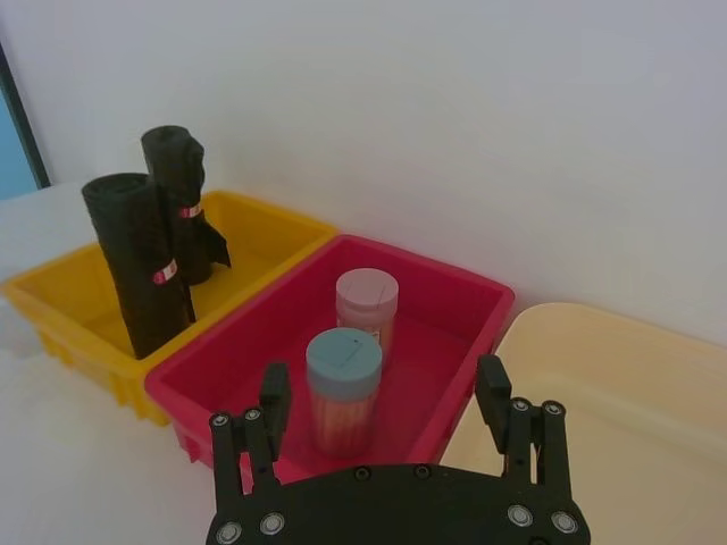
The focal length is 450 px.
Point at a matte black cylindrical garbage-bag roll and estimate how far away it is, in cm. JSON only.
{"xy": [122, 201], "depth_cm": 29.4}
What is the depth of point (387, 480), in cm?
10.9
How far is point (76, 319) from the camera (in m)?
0.41
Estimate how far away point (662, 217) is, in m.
0.31
